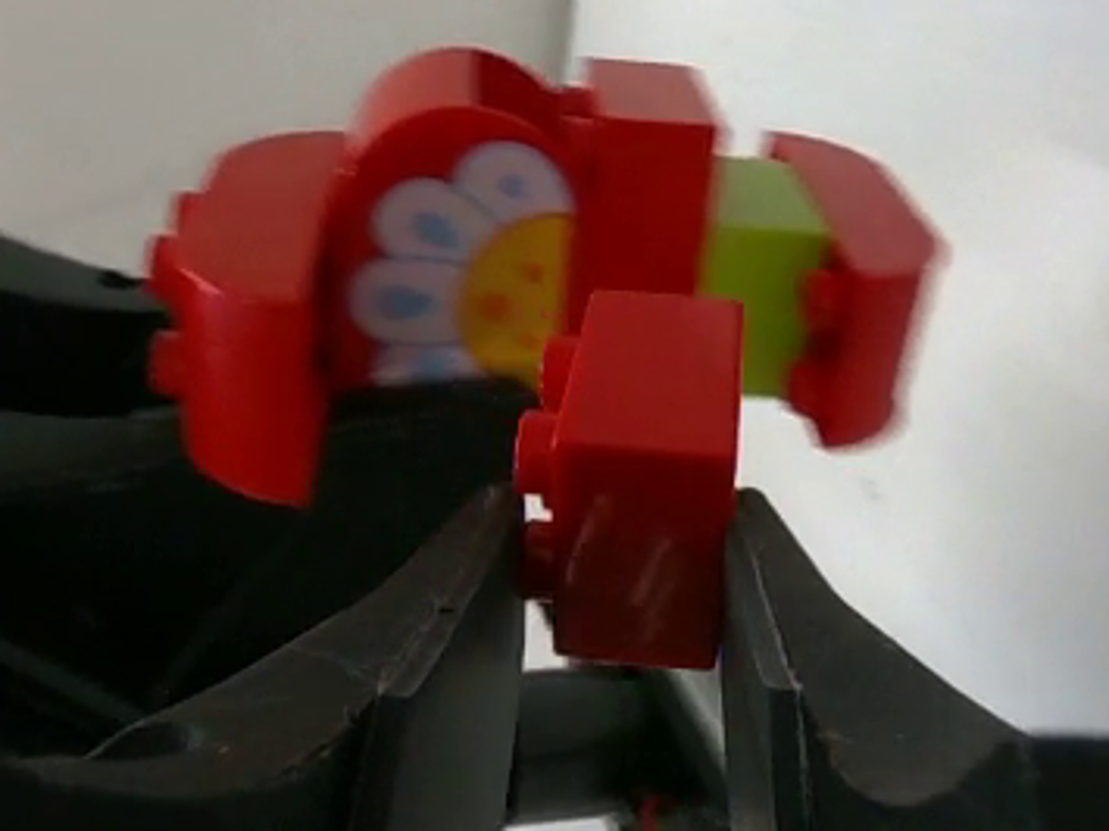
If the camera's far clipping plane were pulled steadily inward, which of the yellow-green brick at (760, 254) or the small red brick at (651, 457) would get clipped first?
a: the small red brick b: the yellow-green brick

b

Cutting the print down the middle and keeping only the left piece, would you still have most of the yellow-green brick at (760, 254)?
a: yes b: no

b

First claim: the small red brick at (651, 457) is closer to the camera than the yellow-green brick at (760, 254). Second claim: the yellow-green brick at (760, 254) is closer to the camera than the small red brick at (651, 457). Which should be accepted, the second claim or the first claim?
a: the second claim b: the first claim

b

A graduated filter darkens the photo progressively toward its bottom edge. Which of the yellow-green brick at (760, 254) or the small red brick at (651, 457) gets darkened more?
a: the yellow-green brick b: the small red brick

b

